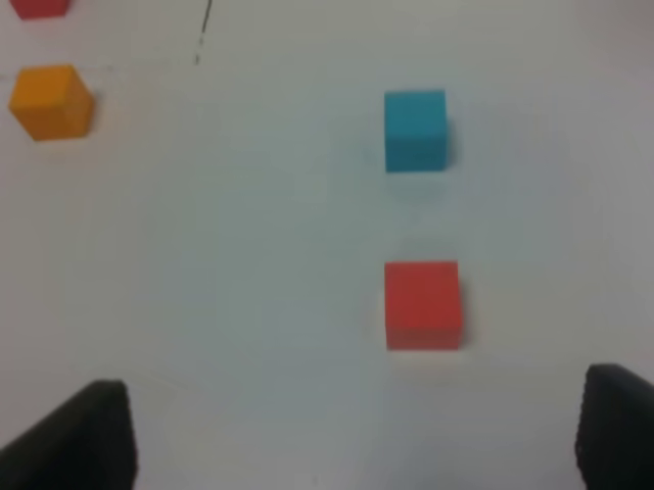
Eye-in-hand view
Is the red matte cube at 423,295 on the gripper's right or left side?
Right
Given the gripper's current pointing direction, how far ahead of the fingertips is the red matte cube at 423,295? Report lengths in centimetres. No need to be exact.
20 cm
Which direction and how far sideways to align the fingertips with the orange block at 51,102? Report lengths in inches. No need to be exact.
Left 7 in
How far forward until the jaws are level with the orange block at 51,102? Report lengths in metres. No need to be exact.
0.35 m
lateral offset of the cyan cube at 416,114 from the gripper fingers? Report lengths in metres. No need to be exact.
Right 0.06 m
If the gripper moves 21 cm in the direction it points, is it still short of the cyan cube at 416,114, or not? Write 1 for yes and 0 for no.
1
